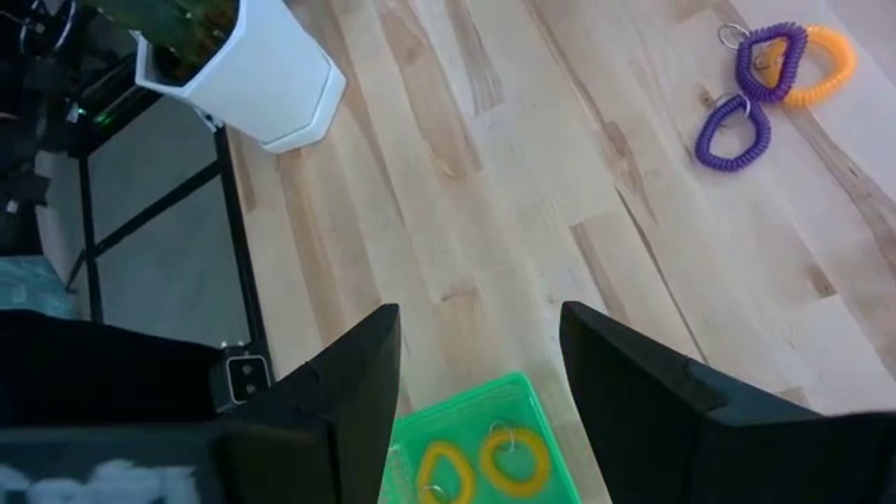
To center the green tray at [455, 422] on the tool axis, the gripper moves 3 mm left and 200 mm down.
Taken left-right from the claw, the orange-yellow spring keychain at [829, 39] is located 248 mm right.
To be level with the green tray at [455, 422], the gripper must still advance 196 mm.
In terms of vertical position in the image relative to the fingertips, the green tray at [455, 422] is further down.
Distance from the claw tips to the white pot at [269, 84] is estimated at 378 mm.
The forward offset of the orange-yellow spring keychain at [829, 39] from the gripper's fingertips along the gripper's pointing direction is 239 mm.
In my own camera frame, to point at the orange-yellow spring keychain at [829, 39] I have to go up.
